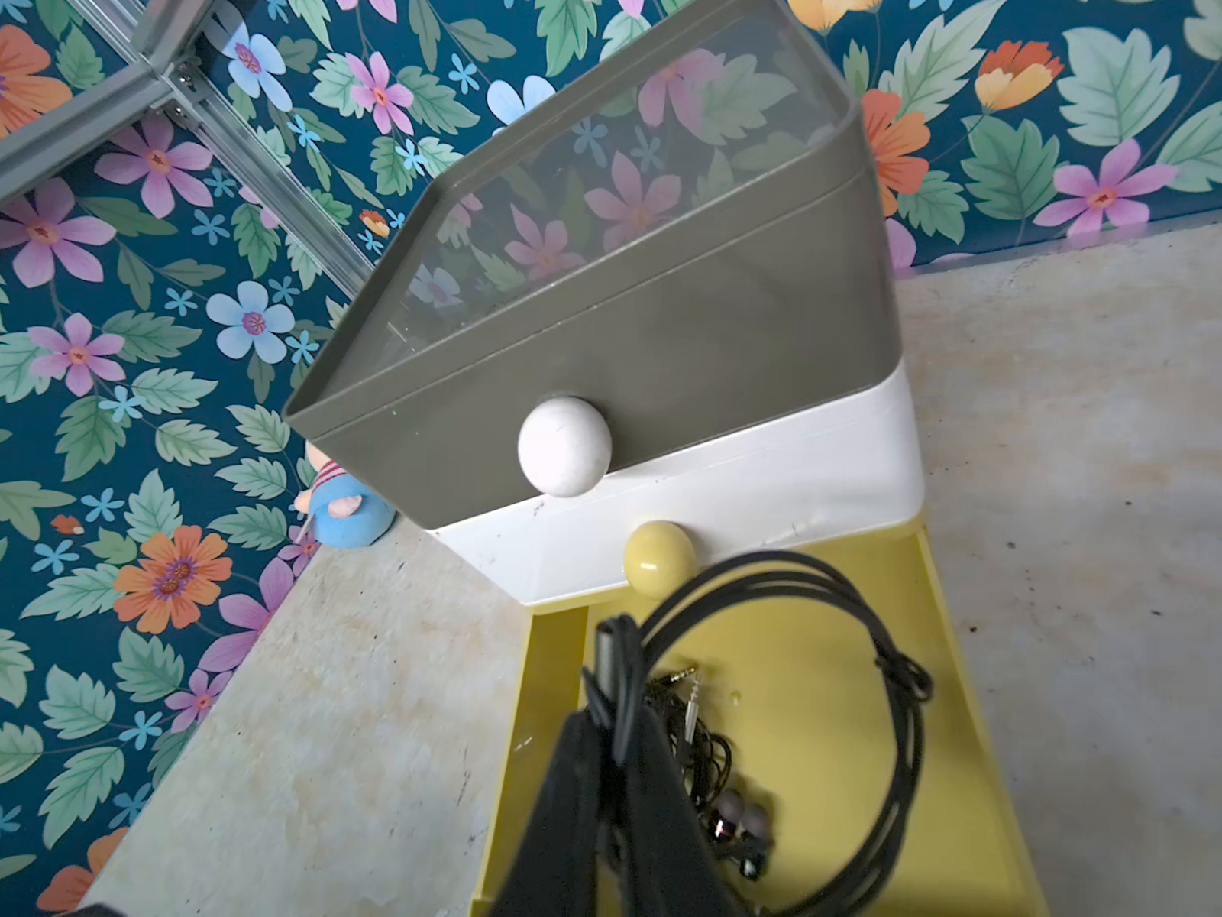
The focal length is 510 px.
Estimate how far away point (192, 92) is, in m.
0.534
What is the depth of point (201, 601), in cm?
58.2
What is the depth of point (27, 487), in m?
0.478
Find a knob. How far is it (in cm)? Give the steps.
Pixel: (565, 441)
Endpoints: (518, 447), (611, 447)
Apparent size = 611 - 518 = 93 px
Physical size ≈ 2.7 cm
Distance from the camera = focal length × physical size / apparent size = 510 × 2.7 / 93 = 14.8 cm
